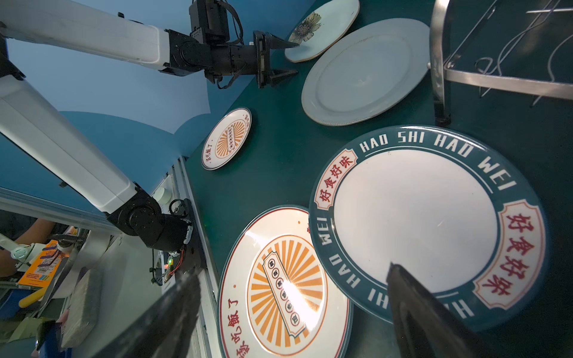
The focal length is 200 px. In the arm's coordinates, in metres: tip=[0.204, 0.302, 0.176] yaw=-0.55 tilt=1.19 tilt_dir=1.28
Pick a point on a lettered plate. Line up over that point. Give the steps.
Lettered plate: at (420, 200)
Going straight down, the gripper lands at: (361, 299)
Offset right in the image: about 0.075 m
Offset up in the image: about 0.082 m
Image right, in the arm's axes = (cos(yaw), sin(yaw)) = (cos(-0.55), sin(-0.55)) = (0.853, -0.523)
Image up, in the arm's axes = (-sin(yaw), cos(yaw)) = (0.523, 0.853)
Move = offset right * image right + offset up * image up = 0.075 * (0.853, -0.523) + 0.082 * (0.523, 0.853) = (0.107, 0.031) m
Goal = tip + move = (0.204, 0.302) + (0.107, 0.031) = (0.311, 0.333) m
Distance to move = sqrt(0.107^2 + 0.031^2) = 0.111 m
Lined up before moving (within 0.02 m)? 0.111 >= 0.02, so no
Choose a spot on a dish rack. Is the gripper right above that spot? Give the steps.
Dish rack: at (488, 78)
Going straight down, the gripper lands at: (361, 299)
Offset right in the image: about 0.149 m
Offset up in the image: about 0.135 m
Image right, in the arm's axes = (cos(yaw), sin(yaw)) = (cos(-0.55), sin(-0.55)) = (0.853, -0.523)
Image up, in the arm's axes = (-sin(yaw), cos(yaw)) = (0.523, 0.853)
Move = offset right * image right + offset up * image up = 0.149 * (0.853, -0.523) + 0.135 * (0.523, 0.853) = (0.198, 0.037) m
Goal = tip + move = (0.204, 0.302) + (0.198, 0.037) = (0.402, 0.339) m
Distance to move = sqrt(0.198^2 + 0.037^2) = 0.201 m
Lined up (within 0.02 m)? 0.201 >= 0.02, so no
